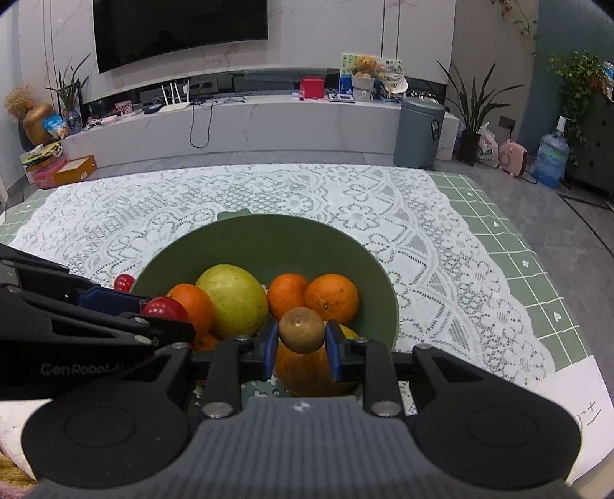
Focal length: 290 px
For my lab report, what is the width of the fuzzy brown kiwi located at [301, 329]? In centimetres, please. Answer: It's about 2.5 centimetres across.
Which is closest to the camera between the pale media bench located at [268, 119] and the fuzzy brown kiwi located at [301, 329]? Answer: The fuzzy brown kiwi, by the look of it.
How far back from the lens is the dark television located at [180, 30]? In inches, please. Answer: 47.9 inches or so.
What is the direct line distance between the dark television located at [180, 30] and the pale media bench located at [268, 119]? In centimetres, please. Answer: Around 85.6 centimetres.
